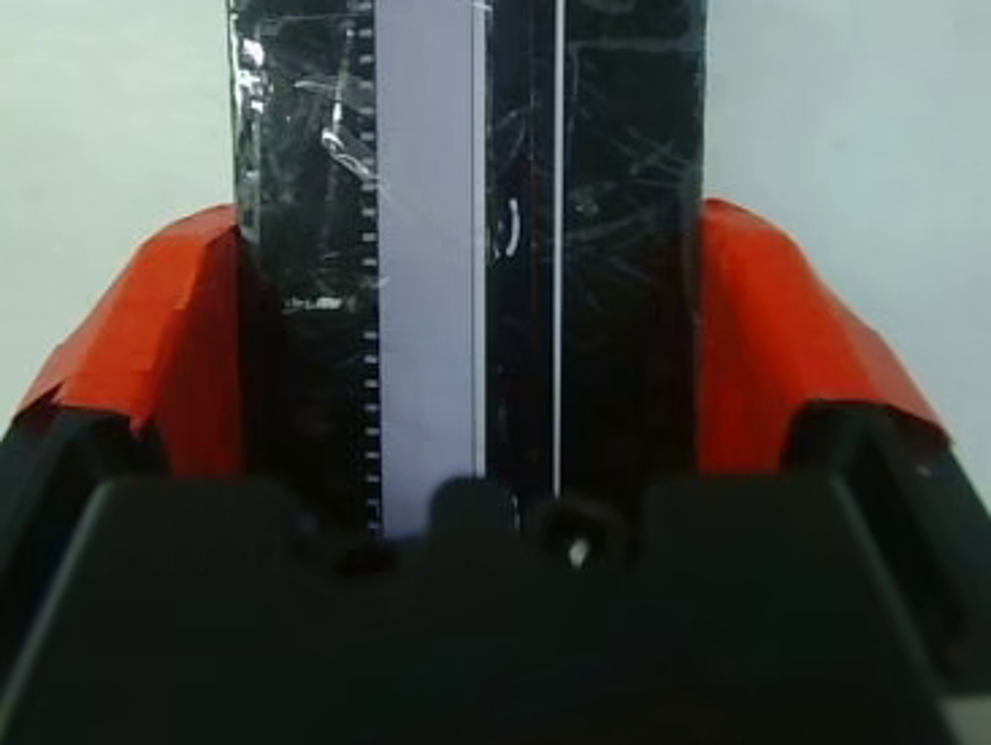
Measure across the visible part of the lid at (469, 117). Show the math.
True size ≈ 6.3 cm
Opposite edges: (236, 121), (701, 115)
Size in pixels = √((701 − 236)² + (121 − 115)²) = 465 px
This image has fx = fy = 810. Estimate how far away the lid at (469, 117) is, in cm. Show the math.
Depth = focal length × true size / size in pixels = 810 × 6.3 / 465 = 11.0 cm
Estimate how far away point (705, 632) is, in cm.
5.0
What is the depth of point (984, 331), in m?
0.17
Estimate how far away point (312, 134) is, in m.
0.11
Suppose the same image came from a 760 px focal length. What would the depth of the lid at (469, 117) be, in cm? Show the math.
Depth = focal length × true size / size in pixels = 760 × 6.3 / 465 = 10.3 cm
